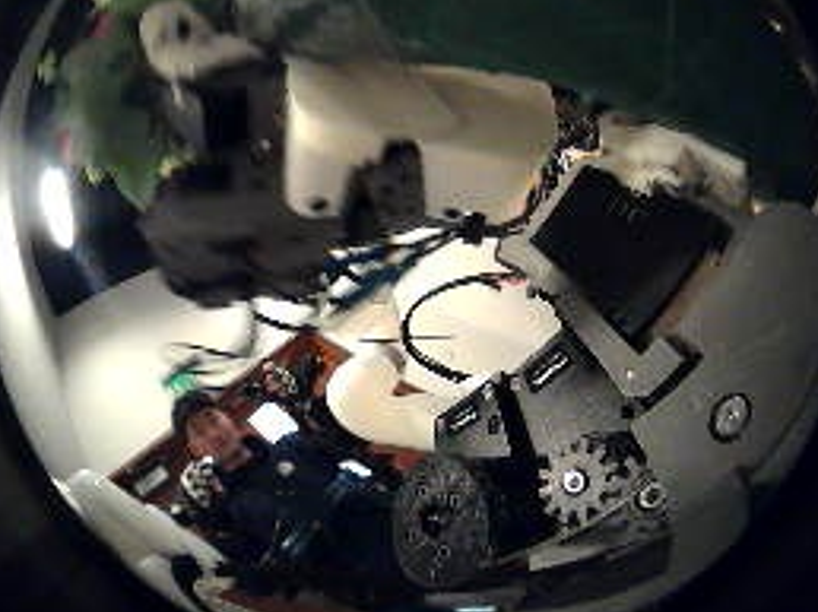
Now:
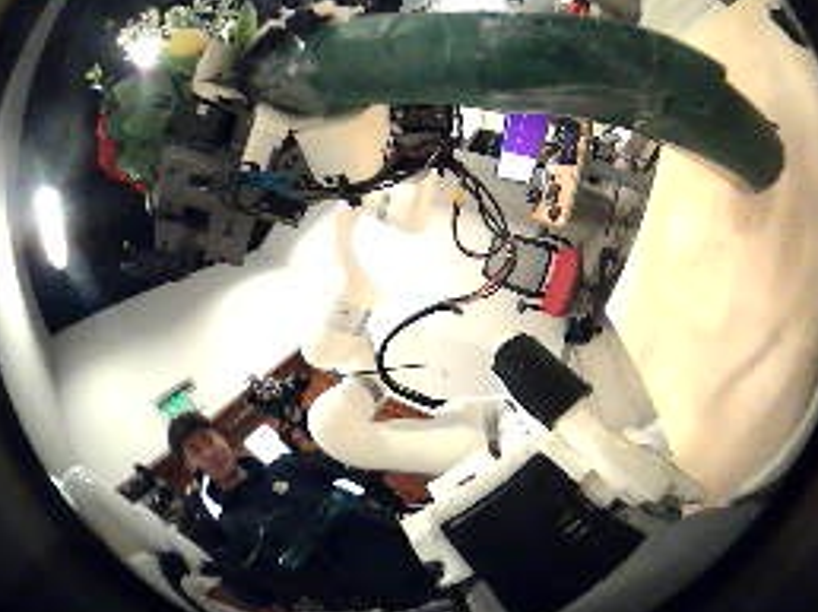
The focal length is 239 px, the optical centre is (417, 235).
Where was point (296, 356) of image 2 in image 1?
[303, 334]
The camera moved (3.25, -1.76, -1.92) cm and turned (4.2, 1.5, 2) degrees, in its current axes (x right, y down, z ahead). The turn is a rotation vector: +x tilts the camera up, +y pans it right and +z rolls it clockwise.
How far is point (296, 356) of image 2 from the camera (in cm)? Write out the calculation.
Match in image 1: (303, 334)
Lens distortion: too large to triangulate
Estimated depth ≈ 151.4 cm
